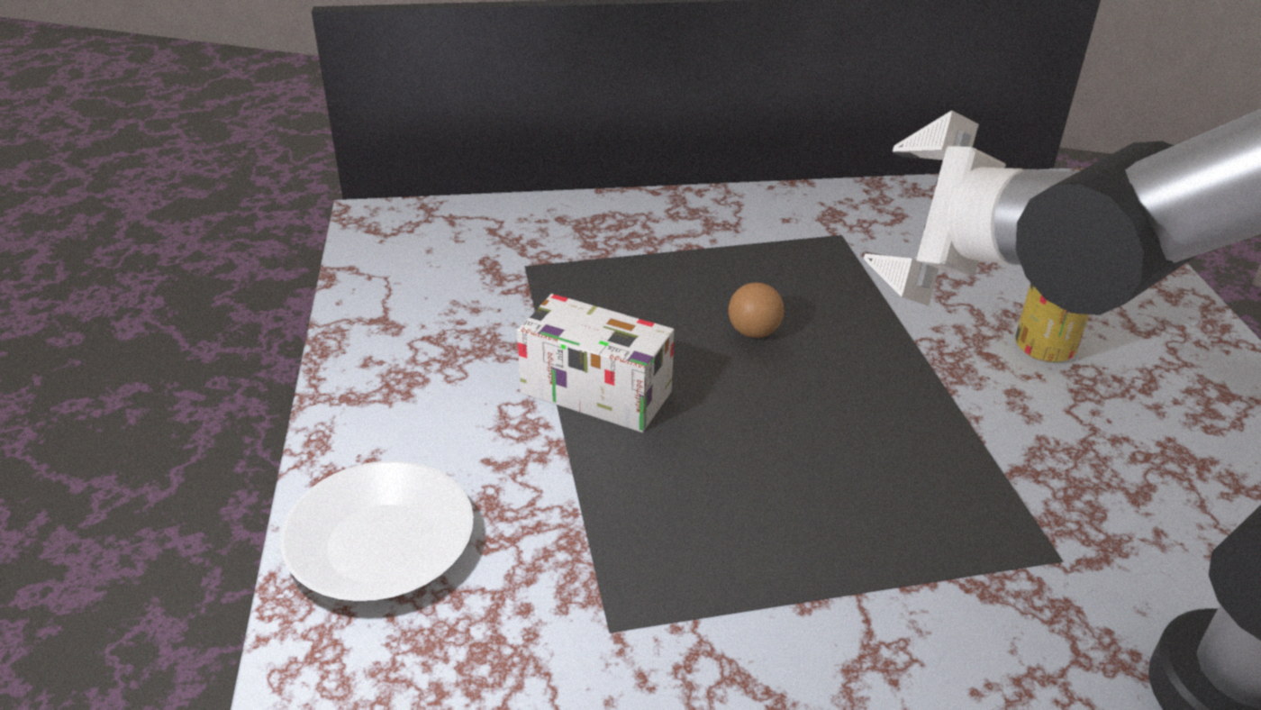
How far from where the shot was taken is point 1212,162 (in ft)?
2.030

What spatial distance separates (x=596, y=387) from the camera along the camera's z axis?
100.4 centimetres

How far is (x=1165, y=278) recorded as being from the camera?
4.042 ft

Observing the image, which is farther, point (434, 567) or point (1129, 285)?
point (434, 567)

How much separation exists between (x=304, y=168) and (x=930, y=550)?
2.518 metres

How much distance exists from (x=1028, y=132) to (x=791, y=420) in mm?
757

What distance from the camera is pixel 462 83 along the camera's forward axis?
55.12 inches

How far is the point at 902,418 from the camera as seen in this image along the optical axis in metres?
1.032

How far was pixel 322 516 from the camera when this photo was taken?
0.908m

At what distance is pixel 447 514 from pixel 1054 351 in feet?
2.040

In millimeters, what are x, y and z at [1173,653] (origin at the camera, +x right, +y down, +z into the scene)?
(390, 215, 781)

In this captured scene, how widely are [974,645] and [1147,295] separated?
56.7 cm

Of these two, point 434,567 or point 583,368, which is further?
point 583,368

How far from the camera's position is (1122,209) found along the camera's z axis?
2.127ft

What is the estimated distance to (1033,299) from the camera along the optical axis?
107.9cm

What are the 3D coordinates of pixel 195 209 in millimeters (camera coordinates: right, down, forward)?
(-1138, -381, 2843)

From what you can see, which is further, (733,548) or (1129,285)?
(733,548)

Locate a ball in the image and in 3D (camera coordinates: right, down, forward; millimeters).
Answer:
(756, 310), at (126, -45, 1092)
